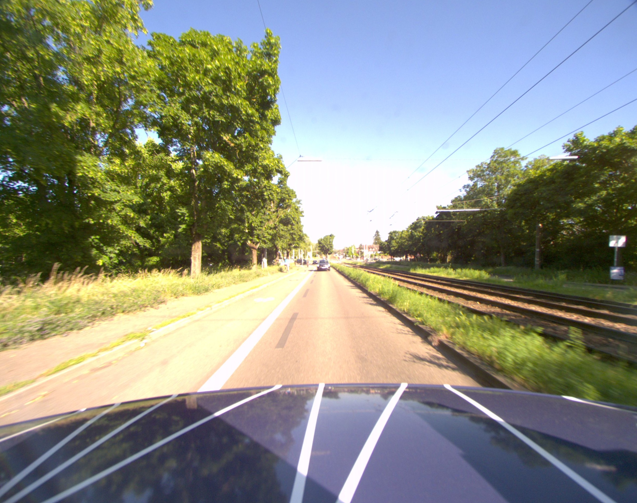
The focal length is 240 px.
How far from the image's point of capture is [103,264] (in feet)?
35.9

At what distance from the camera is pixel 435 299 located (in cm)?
908

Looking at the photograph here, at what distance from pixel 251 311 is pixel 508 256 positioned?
38.8m

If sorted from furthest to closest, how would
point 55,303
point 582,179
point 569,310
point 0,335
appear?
1. point 582,179
2. point 569,310
3. point 55,303
4. point 0,335

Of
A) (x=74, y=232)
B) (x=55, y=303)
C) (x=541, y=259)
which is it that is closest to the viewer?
(x=55, y=303)

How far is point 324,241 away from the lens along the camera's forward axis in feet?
232

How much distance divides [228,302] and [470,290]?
11.3 m

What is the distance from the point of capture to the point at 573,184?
17772mm

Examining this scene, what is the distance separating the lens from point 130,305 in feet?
22.0

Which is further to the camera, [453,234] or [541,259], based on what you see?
[453,234]

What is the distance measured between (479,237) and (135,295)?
43258mm

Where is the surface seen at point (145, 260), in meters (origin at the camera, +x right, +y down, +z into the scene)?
(-13.95, 0.72, 19.80)

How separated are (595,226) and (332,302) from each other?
83.3 ft

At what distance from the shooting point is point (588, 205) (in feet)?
55.6

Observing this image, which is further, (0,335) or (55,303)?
(55,303)

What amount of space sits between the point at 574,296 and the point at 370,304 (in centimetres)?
823

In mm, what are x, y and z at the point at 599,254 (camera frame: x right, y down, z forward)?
(24729, 296, 21131)

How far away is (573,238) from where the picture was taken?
78.2 feet

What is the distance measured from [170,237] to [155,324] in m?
16.3

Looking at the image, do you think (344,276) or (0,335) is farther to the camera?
(344,276)

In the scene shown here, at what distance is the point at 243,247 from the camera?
31696mm

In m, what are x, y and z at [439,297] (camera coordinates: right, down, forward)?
(5.44, 2.06, 10.77)

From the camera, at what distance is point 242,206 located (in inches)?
611
